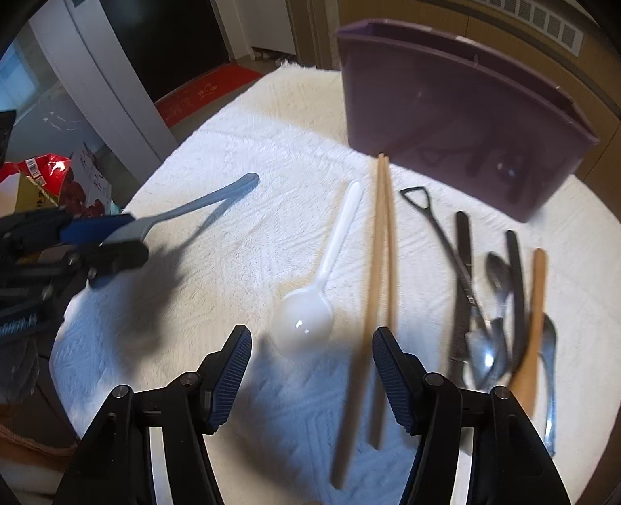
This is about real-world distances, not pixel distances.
how far point column 383, row 306 from point column 356, row 272
Answer:
~2.7 cm
By how much does the camera's distance to point column 170, row 88 exceed its distance to point column 368, row 323?
Answer:
~140.5 cm
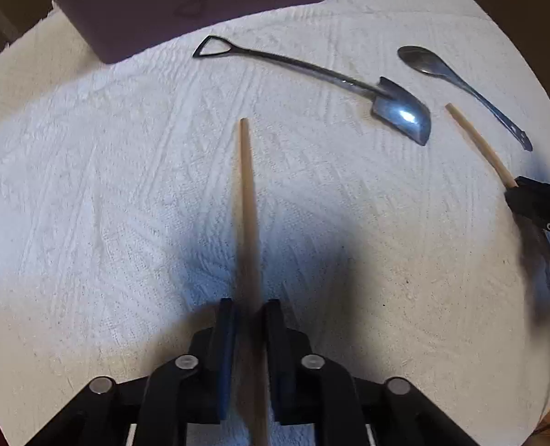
how far point column 222, row 347 from point column 178, row 305
Answer:
~4.7 cm
